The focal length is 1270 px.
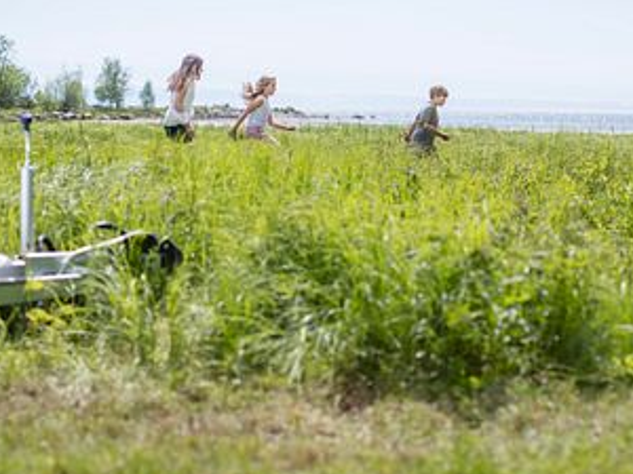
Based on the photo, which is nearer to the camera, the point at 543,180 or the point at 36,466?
the point at 36,466

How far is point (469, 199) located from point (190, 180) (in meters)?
2.40

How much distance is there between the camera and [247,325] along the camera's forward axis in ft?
20.9

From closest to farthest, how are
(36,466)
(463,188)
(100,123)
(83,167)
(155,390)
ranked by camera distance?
1. (36,466)
2. (155,390)
3. (463,188)
4. (83,167)
5. (100,123)

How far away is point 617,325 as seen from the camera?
6.18m

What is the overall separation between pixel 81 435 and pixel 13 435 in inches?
10.4

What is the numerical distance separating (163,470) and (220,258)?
264 cm

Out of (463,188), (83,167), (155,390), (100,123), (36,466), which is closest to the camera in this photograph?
(36,466)

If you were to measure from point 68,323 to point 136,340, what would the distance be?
2.31ft

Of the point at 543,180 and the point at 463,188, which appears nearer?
the point at 463,188

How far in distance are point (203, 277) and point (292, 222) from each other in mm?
608

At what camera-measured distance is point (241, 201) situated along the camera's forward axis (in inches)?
340

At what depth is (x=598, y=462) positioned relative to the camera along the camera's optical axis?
4.71m

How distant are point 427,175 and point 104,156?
3644 millimetres

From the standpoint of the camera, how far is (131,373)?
20.1ft

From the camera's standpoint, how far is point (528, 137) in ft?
71.5

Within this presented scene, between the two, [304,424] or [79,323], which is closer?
[304,424]

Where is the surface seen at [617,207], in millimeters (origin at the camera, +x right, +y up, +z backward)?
(2221, 216, -9247)

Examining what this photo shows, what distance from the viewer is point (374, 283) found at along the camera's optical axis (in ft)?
20.8

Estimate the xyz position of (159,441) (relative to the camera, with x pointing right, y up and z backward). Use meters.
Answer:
(-0.62, -0.81, -5.13)

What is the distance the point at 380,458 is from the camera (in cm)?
486

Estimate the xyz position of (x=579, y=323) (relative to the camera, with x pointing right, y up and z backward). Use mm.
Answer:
(1293, -426, -6197)

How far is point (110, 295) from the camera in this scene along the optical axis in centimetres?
691
